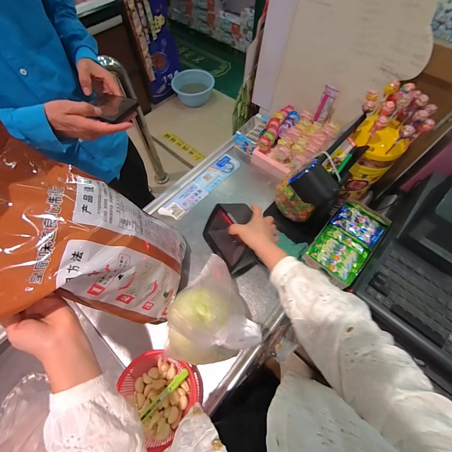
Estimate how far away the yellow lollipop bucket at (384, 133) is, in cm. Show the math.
Endpoints: (343, 189), (433, 104)
True size: about 32.6 cm
Size in pixels = sqrt((433 - 343)^2 + (189 - 104)^2) = 124 px
Focal length: about 220 px
Distance from the camera = focal length * true size / size in pixels = 220 * 32.6 / 124 = 57.8 cm
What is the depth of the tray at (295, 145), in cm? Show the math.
Endpoints: (265, 171), (331, 123)
True size: about 27.2 cm
Size in pixels = sqrt((331 - 265)^2 + (171 - 123)^2) = 82 px
Distance from the camera = focal length * true size / size in pixels = 220 * 27.2 / 82 = 73.0 cm
